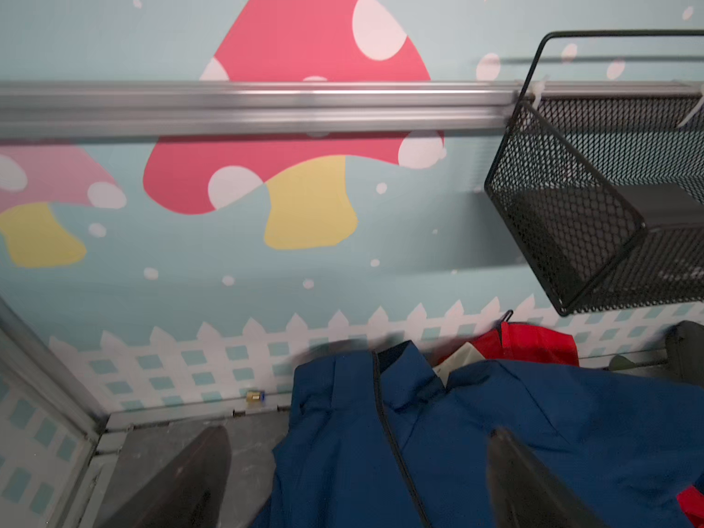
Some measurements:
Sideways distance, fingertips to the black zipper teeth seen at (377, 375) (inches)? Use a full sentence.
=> The horizontal offset in the image from the tool tip to the black zipper teeth seen at (377, 375) is 1.1 inches to the right.
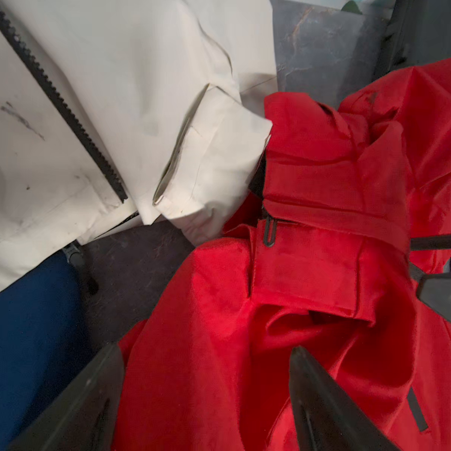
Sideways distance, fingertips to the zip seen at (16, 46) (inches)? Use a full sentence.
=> The horizontal offset in the image from the tool tip to the zip seen at (16, 46) is 4.0 inches to the left.
